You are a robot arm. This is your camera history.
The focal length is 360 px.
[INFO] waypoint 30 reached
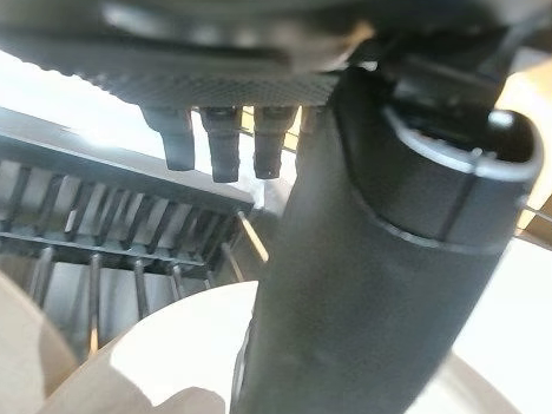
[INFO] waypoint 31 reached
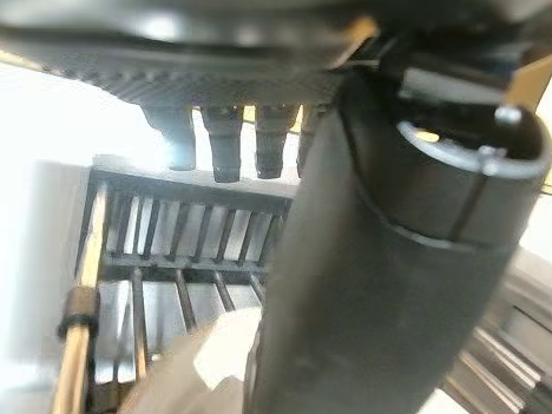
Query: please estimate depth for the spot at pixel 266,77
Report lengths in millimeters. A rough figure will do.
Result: Roughly 67 millimeters from the viewpoint.
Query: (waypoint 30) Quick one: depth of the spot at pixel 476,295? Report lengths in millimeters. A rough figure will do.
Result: Close to 64 millimeters.
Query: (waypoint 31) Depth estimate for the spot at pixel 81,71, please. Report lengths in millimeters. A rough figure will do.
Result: I'd estimate 64 millimeters.
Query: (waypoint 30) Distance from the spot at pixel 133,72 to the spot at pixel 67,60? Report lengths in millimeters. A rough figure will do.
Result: It comes to 10 millimeters.
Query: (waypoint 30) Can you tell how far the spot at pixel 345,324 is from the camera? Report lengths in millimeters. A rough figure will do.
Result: Somewhere near 67 millimeters.
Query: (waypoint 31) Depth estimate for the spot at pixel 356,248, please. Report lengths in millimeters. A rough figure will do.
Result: Around 63 millimeters.
